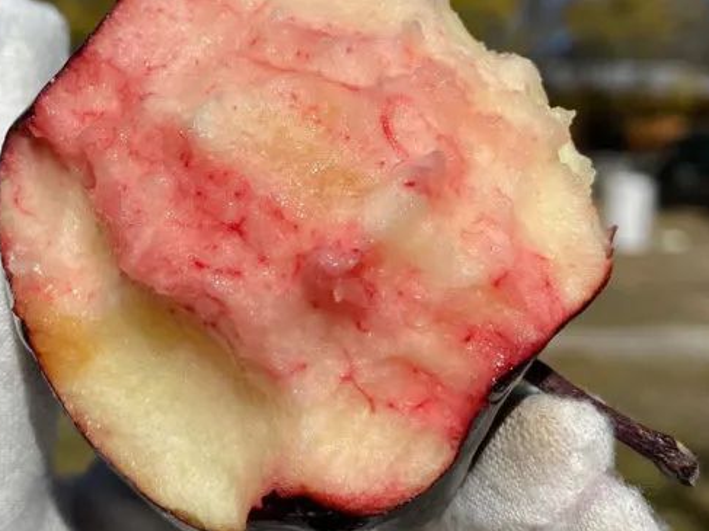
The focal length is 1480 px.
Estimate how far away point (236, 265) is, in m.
0.17
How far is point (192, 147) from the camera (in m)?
0.17
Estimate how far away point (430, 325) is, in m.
0.17
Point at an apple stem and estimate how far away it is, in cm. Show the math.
Location: (623, 426)
Edges: (530, 365), (698, 474)
Span in pixels = √((698 - 530)² + (474 - 365)²) = 200 px
Real span ≈ 2.5 cm
Distance from the camera = focal length × real span / span in pixels = 1480 × 2.5 / 200 = 18.5 cm
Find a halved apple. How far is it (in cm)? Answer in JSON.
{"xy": [290, 236], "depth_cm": 16.7}
